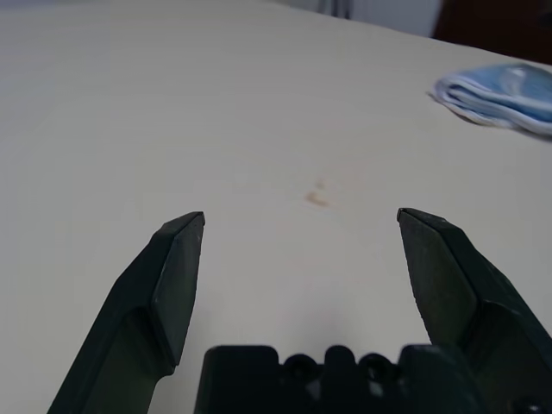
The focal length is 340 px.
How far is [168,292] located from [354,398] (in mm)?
55

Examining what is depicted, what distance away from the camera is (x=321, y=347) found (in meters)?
0.18

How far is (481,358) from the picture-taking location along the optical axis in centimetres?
7.9

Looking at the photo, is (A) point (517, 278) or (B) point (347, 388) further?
(A) point (517, 278)

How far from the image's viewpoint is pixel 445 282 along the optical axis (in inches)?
3.56

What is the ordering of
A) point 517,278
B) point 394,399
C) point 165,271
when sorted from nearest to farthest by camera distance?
point 394,399 < point 165,271 < point 517,278

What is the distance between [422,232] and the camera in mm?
107

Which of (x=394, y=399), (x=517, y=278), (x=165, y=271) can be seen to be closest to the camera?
(x=394, y=399)

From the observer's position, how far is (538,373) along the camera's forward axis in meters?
0.07

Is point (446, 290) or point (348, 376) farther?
point (446, 290)

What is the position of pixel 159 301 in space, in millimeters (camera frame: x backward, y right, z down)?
(-82, -29, 22)

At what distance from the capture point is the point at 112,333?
2.84 inches

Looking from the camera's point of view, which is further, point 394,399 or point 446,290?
point 446,290

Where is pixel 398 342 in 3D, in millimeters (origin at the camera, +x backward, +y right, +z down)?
(-191, 68, 76)

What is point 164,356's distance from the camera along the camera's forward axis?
0.09 meters

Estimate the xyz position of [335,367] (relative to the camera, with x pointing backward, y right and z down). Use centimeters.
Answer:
(-5.8, 1.0, 2.7)

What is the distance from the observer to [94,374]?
0.212 ft

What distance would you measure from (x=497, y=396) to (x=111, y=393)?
82 millimetres

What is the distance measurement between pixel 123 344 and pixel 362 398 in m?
0.05

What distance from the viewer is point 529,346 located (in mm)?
67

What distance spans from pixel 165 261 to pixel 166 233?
0.01 meters
